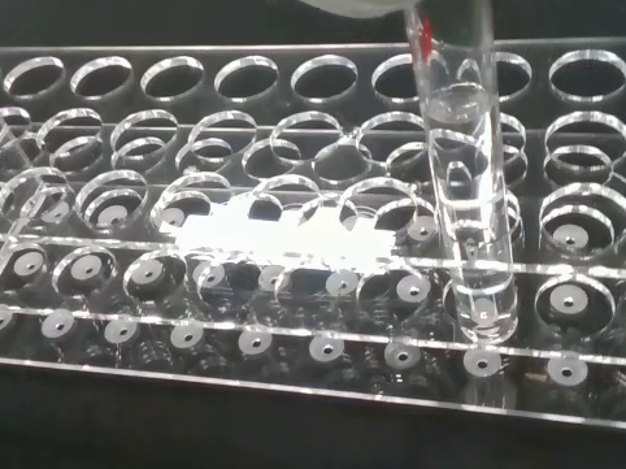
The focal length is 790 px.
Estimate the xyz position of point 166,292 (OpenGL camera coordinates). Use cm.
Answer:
(-4.3, -1.7, -23.3)

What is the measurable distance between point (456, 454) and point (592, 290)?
0.220 feet

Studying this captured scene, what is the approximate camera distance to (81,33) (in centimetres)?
39.4

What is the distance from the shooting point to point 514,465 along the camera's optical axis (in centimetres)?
21.6

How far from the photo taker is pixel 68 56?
25.5cm

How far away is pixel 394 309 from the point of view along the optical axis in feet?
0.70

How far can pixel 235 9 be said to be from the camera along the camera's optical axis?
38.3 cm

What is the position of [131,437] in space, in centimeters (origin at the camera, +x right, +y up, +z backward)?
(-5.5, -6.2, -24.2)

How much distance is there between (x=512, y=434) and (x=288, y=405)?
0.07m

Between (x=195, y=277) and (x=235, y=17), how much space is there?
0.616ft

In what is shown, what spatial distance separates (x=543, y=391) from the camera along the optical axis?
0.746 ft

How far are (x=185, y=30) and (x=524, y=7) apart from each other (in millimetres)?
156

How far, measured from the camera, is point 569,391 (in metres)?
0.23

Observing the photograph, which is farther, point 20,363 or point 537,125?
point 20,363

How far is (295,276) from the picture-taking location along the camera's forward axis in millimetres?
224

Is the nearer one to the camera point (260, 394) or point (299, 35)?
point (260, 394)

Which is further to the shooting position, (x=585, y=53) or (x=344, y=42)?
(x=344, y=42)
